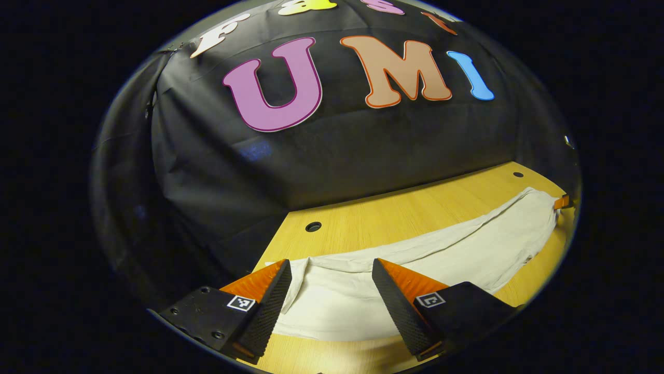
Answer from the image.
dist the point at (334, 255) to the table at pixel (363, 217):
166 millimetres.
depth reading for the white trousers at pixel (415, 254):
276 millimetres.
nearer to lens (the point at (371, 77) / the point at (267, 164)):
The point at (371, 77).
